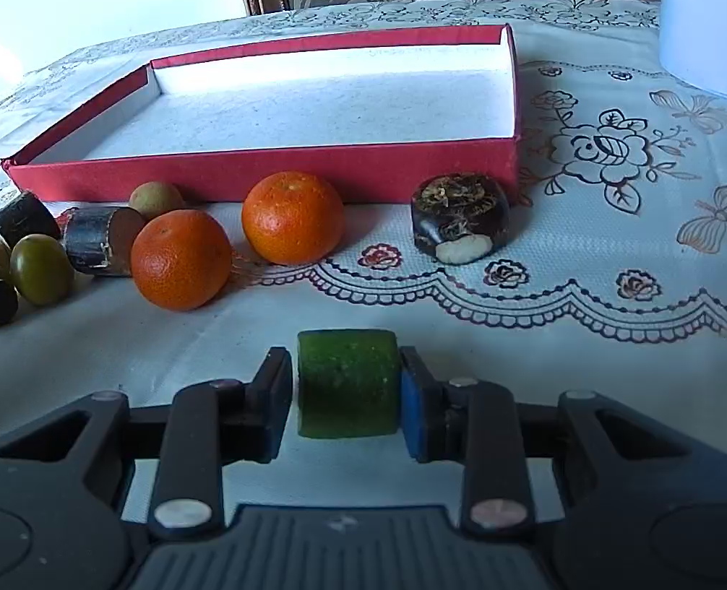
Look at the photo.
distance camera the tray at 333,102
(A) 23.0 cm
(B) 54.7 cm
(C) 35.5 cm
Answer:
(C) 35.5 cm
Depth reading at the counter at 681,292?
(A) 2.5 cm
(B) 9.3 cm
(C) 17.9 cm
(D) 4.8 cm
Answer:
(C) 17.9 cm
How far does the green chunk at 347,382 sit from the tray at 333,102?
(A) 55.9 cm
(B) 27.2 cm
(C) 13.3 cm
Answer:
(B) 27.2 cm
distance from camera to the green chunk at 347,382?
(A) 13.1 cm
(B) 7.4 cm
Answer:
(A) 13.1 cm
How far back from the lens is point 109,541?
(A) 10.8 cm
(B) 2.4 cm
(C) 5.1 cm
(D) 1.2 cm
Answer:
(C) 5.1 cm
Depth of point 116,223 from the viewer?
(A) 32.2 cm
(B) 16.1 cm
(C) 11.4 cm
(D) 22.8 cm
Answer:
(D) 22.8 cm
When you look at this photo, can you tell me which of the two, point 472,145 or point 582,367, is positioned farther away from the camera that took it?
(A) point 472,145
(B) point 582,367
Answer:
(A) point 472,145
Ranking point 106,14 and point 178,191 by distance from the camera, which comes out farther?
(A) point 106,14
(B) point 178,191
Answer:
(A) point 106,14
